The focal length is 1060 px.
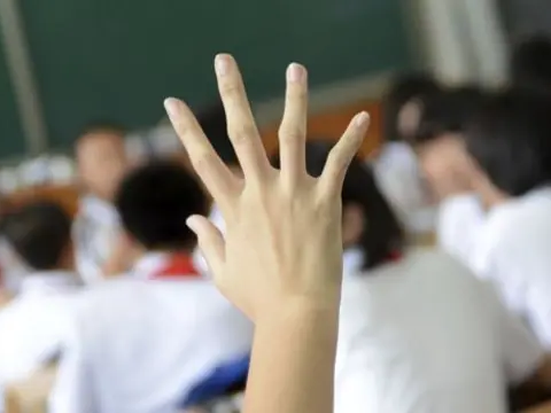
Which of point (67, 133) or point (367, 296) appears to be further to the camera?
point (67, 133)

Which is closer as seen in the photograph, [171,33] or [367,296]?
[367,296]

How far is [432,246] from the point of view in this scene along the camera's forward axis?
2736mm

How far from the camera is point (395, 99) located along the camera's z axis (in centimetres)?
340

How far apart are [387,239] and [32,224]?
1.12 m

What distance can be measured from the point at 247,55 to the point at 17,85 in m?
0.96

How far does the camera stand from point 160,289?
195 cm

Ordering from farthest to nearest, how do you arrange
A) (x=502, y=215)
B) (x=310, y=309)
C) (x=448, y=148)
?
(x=448, y=148), (x=502, y=215), (x=310, y=309)

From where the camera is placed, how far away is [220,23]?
167 inches

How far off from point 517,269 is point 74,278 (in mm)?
1072

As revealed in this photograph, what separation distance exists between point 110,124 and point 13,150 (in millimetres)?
436

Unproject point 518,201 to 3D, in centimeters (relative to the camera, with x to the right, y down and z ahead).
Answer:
(48, -1, 209)

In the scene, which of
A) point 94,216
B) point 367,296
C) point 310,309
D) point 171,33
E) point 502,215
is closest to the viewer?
point 310,309

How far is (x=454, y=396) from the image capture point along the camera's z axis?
149 centimetres

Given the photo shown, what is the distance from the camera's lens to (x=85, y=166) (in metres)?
3.48

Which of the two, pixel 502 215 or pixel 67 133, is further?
pixel 67 133

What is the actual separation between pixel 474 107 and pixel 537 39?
2.37 ft

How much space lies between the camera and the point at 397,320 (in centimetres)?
155

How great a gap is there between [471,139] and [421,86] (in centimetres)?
122

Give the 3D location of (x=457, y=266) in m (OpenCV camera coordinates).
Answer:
(0.29, 0.10, 1.72)

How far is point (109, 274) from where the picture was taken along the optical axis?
3.02m

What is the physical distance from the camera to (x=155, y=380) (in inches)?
76.3

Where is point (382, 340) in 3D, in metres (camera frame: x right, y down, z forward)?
(0.15, 0.19, 1.50)
